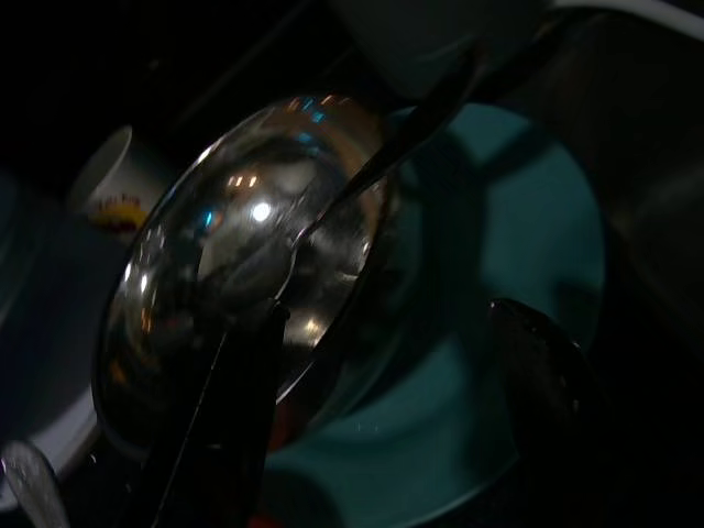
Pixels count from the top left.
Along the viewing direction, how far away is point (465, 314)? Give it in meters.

Roughly 0.178 m from the viewpoint.

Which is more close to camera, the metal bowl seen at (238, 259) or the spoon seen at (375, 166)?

It's the spoon.

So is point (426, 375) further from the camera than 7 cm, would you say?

Yes

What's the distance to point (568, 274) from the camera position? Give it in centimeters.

15.4 cm or so.

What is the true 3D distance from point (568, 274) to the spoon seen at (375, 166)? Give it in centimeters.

~7.7 cm

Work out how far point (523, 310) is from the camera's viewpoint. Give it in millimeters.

About 96 mm from the camera.

